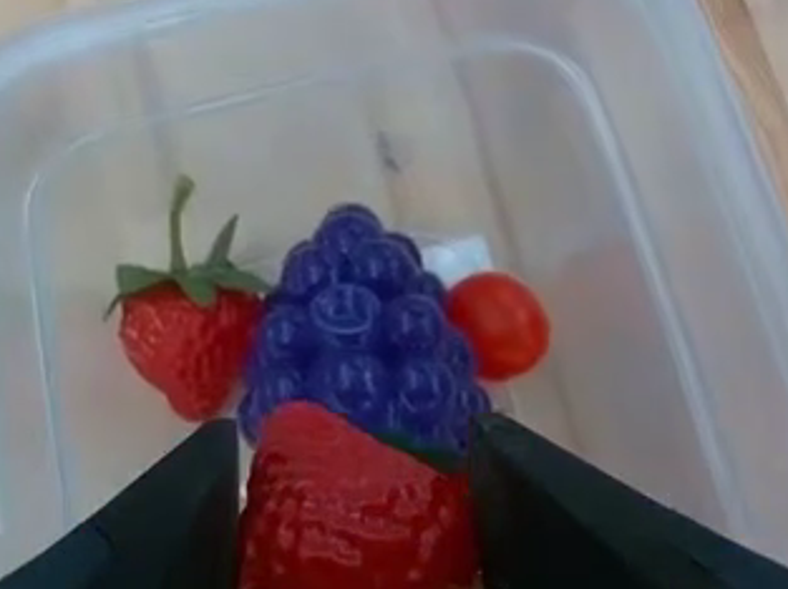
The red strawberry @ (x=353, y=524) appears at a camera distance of 93 mm.
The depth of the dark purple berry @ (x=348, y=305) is 152 mm.
